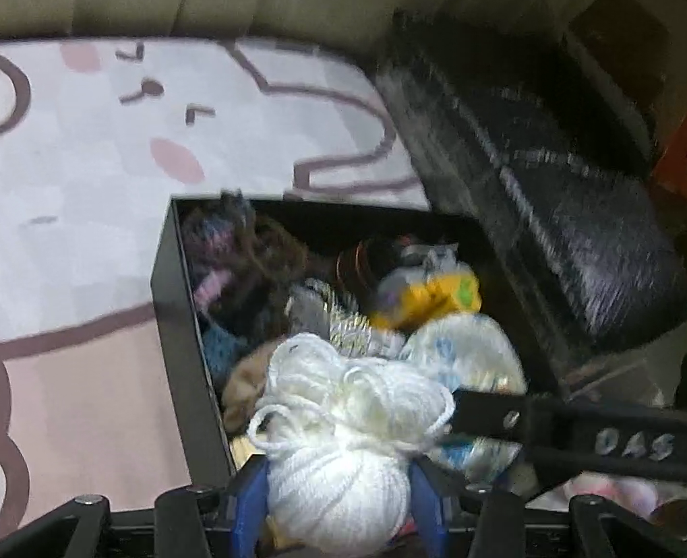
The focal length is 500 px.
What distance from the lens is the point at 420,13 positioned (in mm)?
461

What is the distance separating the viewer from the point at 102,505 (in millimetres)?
85

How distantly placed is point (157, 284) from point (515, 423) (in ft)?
0.60

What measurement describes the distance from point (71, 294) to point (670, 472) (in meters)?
0.27

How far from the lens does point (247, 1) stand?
39.8 cm

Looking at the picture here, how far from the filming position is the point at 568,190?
0.39m

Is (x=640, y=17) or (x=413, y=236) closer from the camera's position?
(x=413, y=236)

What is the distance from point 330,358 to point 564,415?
68 mm

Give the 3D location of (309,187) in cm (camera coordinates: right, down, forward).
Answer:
(-2.5, -6.6, 36.0)

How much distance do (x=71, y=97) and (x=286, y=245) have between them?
22.9 centimetres

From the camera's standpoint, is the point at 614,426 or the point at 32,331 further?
the point at 32,331

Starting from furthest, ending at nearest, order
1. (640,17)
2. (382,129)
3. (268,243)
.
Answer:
(640,17), (382,129), (268,243)

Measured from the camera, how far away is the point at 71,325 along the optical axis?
229 millimetres

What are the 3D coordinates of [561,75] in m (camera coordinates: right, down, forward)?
(0.248, -0.243, 0.510)

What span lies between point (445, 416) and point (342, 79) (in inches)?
15.57

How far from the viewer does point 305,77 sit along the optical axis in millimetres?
430

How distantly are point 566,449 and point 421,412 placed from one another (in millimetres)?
42

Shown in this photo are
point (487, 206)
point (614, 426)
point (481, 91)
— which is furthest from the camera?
point (481, 91)

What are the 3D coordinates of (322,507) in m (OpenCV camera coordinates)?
(-0.005, 0.059, 0.121)

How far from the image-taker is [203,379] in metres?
0.18

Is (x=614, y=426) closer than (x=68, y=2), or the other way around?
(x=614, y=426)

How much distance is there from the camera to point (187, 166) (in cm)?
32.0

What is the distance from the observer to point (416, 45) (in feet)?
1.37
